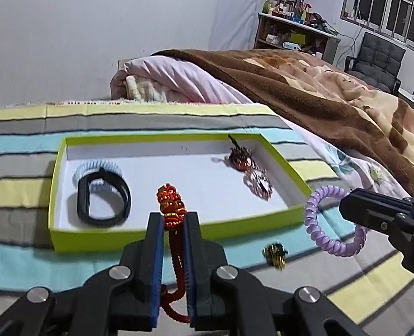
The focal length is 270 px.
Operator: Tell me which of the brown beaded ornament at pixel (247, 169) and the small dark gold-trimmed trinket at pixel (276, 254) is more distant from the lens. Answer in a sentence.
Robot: As for the brown beaded ornament at pixel (247, 169) and the small dark gold-trimmed trinket at pixel (276, 254), the farther away is the brown beaded ornament.
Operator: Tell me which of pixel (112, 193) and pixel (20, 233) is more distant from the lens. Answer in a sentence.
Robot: As for pixel (112, 193) and pixel (20, 233), the farther away is pixel (112, 193).
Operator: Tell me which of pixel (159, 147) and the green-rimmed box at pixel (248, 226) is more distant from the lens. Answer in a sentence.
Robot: As for pixel (159, 147) and the green-rimmed box at pixel (248, 226), the farther away is pixel (159, 147).
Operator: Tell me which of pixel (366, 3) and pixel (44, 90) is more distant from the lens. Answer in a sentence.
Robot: As for pixel (366, 3) and pixel (44, 90), the farther away is pixel (366, 3).
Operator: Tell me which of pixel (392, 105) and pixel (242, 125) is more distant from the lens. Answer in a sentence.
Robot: As for pixel (392, 105) and pixel (242, 125), the farther away is pixel (392, 105).
